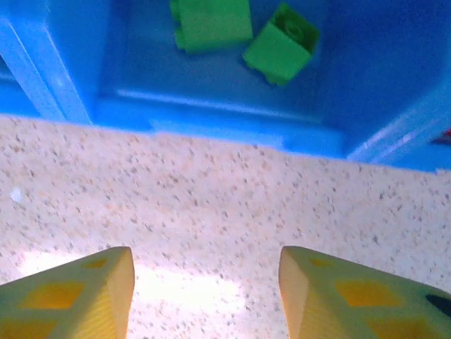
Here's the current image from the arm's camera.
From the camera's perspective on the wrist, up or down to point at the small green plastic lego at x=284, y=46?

In the picture, up.

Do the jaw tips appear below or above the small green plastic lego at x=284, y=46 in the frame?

The jaw tips appear below the small green plastic lego at x=284, y=46 in the frame.

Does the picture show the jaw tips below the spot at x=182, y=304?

No.

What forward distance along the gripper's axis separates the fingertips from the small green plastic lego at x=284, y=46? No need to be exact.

About 5 inches.

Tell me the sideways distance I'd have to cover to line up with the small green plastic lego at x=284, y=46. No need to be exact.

Roughly 2 inches to the right.

